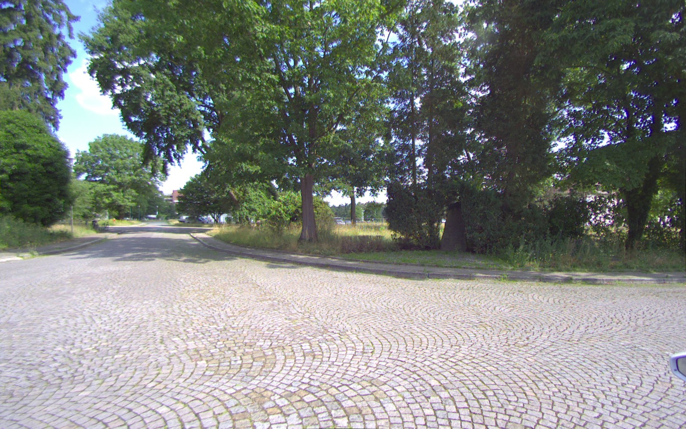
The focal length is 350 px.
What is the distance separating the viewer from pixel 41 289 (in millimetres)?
6994

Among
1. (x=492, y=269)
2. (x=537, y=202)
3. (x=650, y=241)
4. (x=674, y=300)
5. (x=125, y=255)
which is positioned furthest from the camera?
(x=537, y=202)

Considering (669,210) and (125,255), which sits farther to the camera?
(669,210)

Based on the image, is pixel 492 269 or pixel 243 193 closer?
pixel 492 269

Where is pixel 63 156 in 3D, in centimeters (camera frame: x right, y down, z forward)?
(-1654, -344, 2063)

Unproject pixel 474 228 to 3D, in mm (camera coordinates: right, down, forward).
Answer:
(5634, 476, 15372)

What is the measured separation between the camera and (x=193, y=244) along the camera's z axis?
19.4 metres

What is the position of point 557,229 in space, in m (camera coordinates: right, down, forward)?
(8.46, 0.46, 14.06)

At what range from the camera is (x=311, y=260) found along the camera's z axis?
12779 millimetres

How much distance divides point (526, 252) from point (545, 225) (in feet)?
13.4

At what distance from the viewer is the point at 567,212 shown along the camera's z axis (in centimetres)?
1492

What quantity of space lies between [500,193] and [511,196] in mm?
1604

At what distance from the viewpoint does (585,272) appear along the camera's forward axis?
10428 mm

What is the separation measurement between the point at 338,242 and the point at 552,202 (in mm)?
9504

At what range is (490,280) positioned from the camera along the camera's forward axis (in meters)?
9.40

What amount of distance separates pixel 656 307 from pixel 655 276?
551 cm

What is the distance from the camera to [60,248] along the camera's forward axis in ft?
52.5

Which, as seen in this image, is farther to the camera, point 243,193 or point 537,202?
point 243,193

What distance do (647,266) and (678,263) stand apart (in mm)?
1433

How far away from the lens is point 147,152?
127ft

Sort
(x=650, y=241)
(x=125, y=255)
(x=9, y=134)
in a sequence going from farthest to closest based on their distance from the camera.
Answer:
(x=9, y=134) → (x=650, y=241) → (x=125, y=255)

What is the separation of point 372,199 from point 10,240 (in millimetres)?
34440

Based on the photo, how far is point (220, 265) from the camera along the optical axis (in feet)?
35.1
